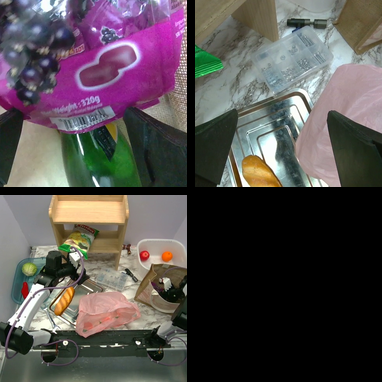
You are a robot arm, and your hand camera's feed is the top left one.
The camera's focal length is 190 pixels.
Question: Please report the distance between the fingertips and the green bottle at (104, 162).
A) 8 centimetres B) 5 centimetres
Answer: B

